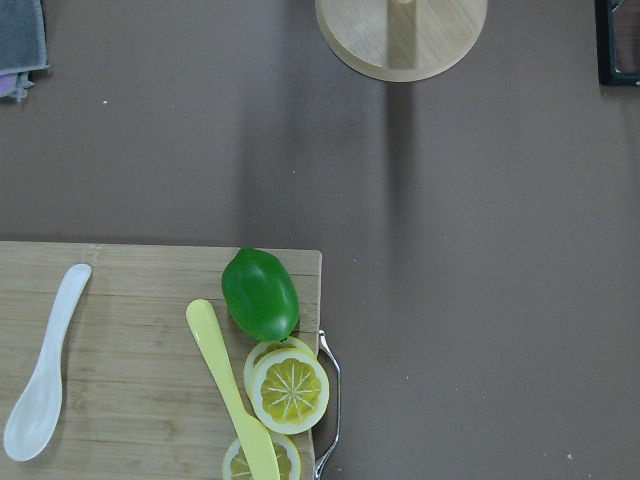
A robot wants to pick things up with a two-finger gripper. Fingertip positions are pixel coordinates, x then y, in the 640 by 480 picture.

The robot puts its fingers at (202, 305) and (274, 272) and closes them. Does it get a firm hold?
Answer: No

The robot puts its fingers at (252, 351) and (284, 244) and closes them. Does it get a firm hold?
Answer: Yes

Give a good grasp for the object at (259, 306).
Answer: [[221, 313], [307, 277]]

